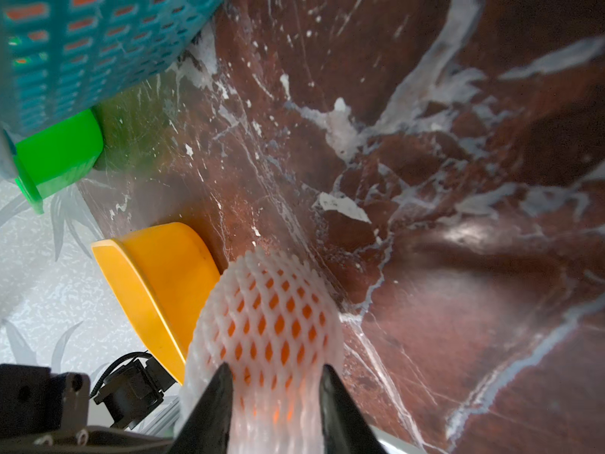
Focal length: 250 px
In camera coordinates, the surface at column 190, row 350 has a depth of 0.106 m.
In camera coordinates, the surface at column 206, row 196 has a depth of 0.201 m.
In camera coordinates, the surface at column 191, row 63 has a depth of 0.150 m.
In camera coordinates, the surface at column 224, row 395 has a depth of 0.077 m.
